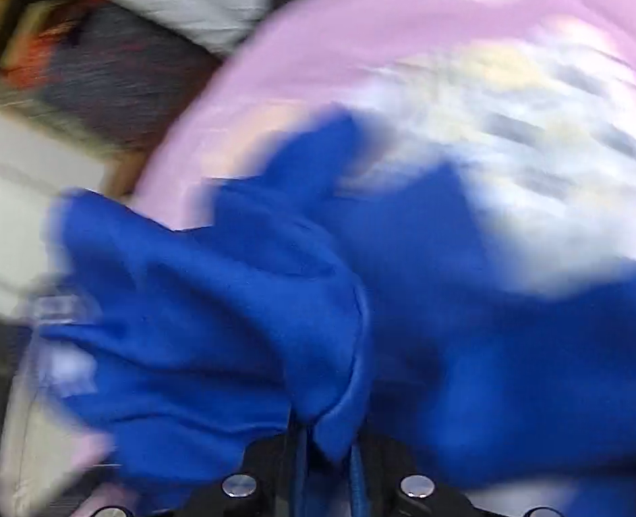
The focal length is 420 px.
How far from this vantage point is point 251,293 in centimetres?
10.5

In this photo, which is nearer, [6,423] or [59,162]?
[6,423]

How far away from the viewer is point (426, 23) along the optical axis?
24.4cm

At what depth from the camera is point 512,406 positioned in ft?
0.31

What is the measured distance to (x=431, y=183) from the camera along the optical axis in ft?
0.49

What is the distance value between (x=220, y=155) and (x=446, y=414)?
38.7 centimetres

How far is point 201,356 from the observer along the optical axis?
117mm

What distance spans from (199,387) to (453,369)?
7.8cm

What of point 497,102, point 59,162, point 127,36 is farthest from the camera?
point 59,162

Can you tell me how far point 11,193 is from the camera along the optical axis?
113.1 cm

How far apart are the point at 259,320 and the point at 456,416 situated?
0.06 metres

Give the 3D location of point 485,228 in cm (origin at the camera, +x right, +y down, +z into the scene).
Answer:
(5.5, -1.1, 12.9)

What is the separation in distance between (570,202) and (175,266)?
11.9cm

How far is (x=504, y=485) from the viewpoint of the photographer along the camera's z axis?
0.10m

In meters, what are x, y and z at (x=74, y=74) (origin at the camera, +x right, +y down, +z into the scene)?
(-0.853, -0.673, 1.182)

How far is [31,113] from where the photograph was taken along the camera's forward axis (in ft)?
4.00

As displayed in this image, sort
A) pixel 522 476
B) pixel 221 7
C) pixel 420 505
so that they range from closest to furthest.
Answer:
pixel 420 505
pixel 522 476
pixel 221 7

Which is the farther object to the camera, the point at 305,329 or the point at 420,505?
the point at 305,329

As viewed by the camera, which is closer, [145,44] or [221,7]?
[221,7]

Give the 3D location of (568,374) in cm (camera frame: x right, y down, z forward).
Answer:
(6.3, 2.8, 8.8)

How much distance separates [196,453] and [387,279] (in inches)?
3.35

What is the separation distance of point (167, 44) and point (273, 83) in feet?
3.23

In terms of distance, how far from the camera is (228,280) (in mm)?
107
